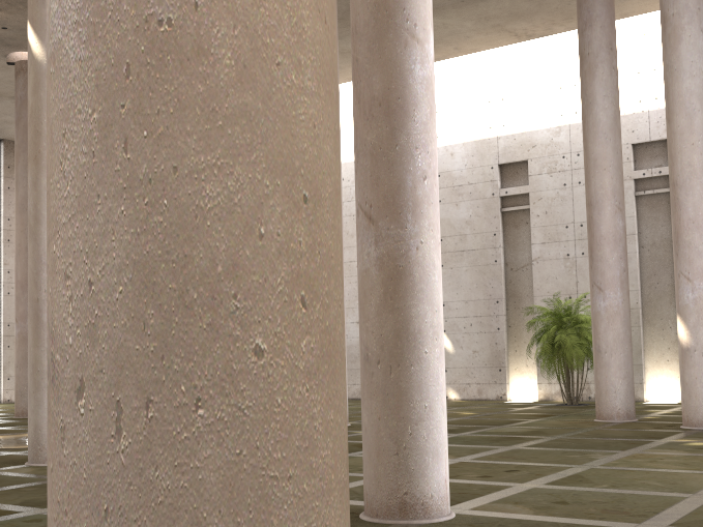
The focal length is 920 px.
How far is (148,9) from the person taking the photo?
2.19 metres

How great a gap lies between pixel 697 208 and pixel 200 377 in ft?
54.7

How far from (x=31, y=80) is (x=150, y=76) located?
12.9 m

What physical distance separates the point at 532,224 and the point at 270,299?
26.6 m

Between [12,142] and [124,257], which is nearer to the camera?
[124,257]

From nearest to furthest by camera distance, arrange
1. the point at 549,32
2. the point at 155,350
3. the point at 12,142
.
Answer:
the point at 155,350
the point at 549,32
the point at 12,142

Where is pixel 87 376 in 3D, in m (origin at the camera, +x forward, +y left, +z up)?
(2.16, 0.63, -0.27)

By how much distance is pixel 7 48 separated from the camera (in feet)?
85.6

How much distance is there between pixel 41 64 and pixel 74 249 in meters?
12.8

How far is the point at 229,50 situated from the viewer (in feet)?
7.22

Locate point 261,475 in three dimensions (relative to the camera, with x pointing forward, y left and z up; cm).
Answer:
(213, 21, -50)

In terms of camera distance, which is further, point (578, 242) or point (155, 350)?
point (578, 242)

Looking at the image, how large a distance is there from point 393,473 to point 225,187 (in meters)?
6.41

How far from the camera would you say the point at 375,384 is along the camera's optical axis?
8362 millimetres

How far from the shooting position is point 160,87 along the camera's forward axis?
2167mm

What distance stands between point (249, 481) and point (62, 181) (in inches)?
34.3

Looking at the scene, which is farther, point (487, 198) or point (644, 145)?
point (487, 198)

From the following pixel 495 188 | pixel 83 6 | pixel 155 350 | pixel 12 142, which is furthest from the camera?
pixel 12 142

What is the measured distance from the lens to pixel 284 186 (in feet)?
7.36

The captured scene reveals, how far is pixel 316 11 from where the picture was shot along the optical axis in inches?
94.3

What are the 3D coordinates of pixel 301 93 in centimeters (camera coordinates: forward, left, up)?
(231, 13, 43)

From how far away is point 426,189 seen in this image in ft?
28.0

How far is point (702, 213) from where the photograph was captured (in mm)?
17241
